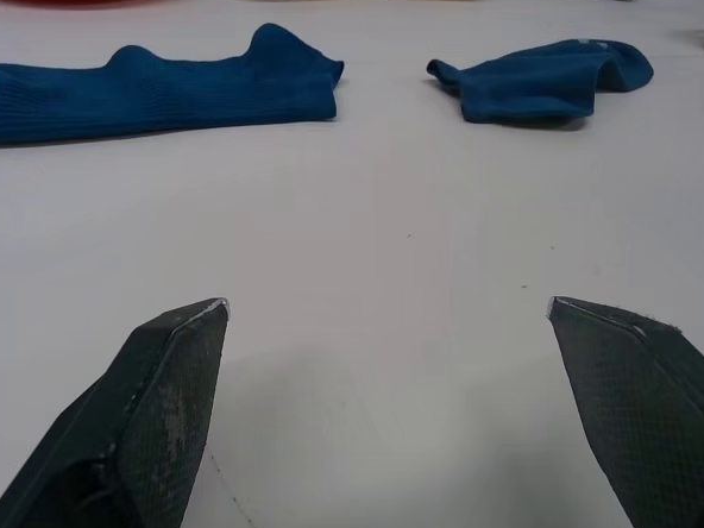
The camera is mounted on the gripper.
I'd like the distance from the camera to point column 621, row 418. 3.0 in
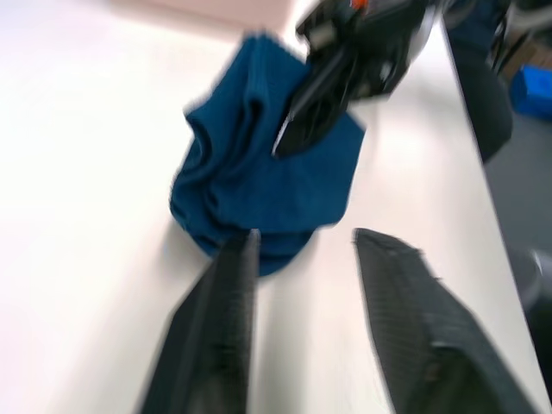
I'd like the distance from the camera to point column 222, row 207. 6.0 in
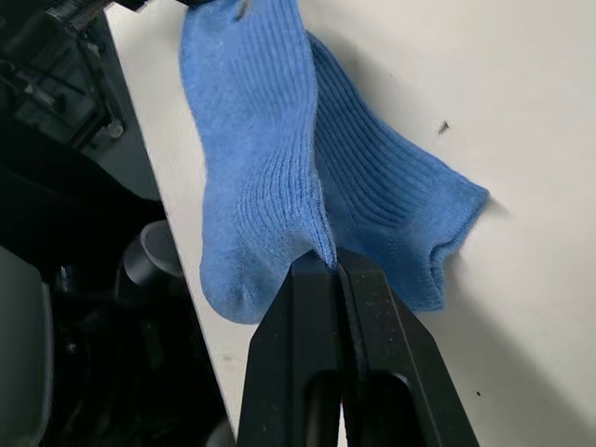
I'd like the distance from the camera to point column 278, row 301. 2.7 in
